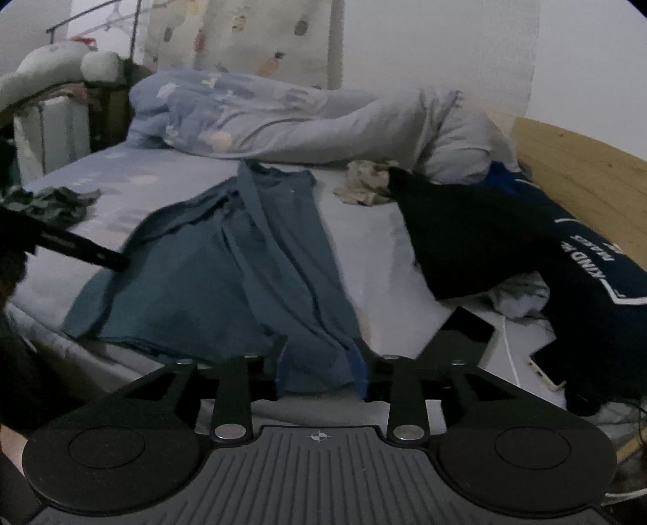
Query: Report the point-to-point distance between the blue garment near (243,275) and pixel (256,348).
Result: 12.6 centimeters
Query: Where along the depth axis is the blue garment near (243,275), counting from the camera?
Result: 43.0 centimeters
Query: Let me know how far beyond pixel (256,348) pixel (296,198) sits along the viewing direction.
Result: 33.8 centimeters
Query: Which is nearer to us in this shot, pixel (330,166) or pixel (397,388)?
Result: pixel (397,388)
